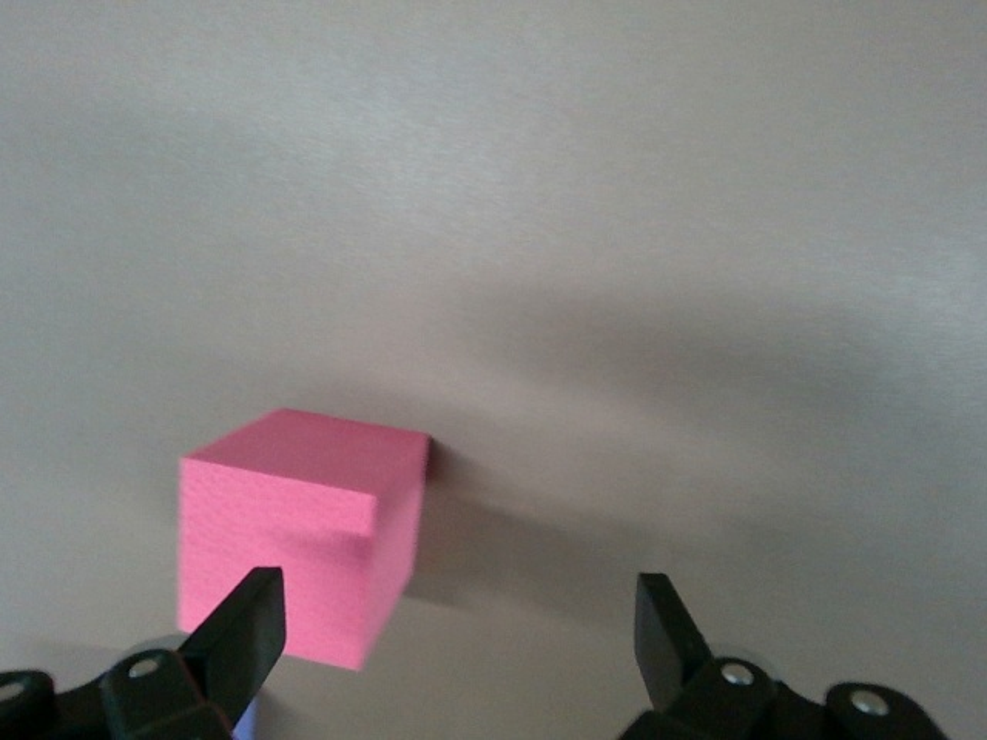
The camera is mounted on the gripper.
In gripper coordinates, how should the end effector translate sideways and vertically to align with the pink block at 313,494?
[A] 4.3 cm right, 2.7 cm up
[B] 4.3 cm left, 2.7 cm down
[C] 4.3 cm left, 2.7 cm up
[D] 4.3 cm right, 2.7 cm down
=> C
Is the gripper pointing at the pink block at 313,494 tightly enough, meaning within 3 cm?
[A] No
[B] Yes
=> A
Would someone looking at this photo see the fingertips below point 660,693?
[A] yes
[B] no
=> B
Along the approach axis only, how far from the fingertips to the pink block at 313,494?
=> 1.1 cm
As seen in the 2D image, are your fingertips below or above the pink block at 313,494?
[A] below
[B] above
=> A
